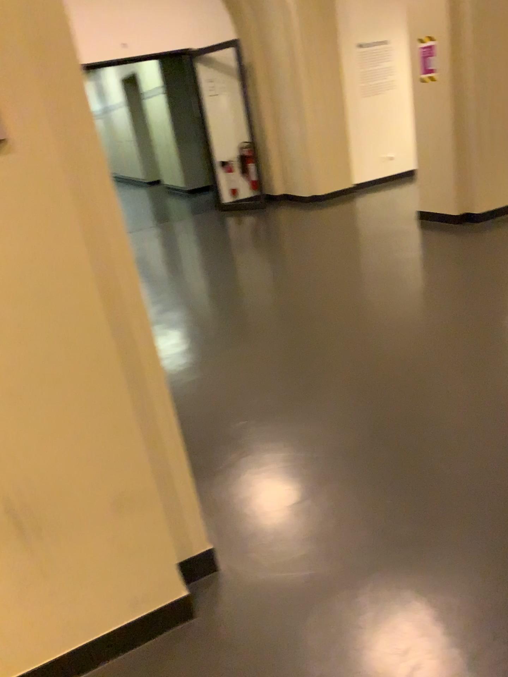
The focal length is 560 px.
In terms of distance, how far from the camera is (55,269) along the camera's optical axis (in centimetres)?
127

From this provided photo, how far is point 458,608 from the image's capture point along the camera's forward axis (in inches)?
62.0

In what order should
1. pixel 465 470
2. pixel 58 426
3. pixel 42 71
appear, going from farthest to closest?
pixel 465 470 > pixel 58 426 > pixel 42 71

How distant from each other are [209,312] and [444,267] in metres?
1.86

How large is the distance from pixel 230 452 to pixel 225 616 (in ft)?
2.90

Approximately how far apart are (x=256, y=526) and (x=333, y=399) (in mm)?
926

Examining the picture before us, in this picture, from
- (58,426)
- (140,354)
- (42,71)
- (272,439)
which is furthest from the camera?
(272,439)

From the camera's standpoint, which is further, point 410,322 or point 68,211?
point 410,322

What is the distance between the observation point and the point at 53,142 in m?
1.21

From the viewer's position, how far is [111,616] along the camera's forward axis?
1589mm

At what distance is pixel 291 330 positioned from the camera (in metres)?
3.70

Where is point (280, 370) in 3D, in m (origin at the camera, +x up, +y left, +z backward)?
(-0.22, -0.16, -3.19)

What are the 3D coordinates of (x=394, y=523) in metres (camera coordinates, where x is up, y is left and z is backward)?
(-0.66, -0.48, -1.92)

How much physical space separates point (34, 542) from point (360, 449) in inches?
53.8

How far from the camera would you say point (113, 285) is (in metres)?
1.45

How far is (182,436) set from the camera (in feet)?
8.85

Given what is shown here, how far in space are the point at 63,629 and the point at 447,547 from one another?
1166 mm

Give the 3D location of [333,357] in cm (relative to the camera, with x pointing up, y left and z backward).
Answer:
(-15, -46, -323)

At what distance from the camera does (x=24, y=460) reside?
4.47 ft

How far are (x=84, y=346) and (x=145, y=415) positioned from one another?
13.7 inches

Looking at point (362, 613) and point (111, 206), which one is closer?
point (111, 206)

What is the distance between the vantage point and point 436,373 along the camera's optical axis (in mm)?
2848

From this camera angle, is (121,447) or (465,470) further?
(465,470)
